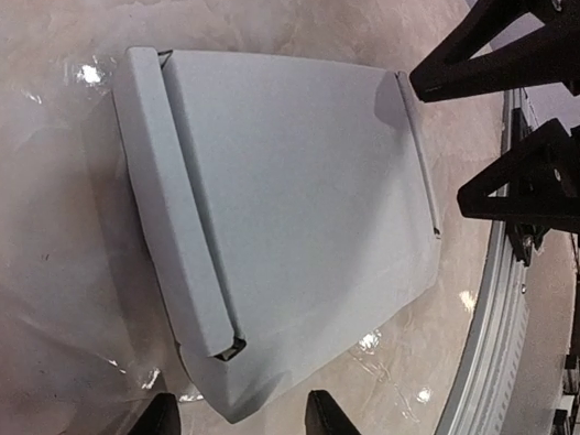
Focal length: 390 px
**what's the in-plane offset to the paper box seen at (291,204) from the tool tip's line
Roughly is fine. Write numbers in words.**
right: one centimetre / up: four centimetres

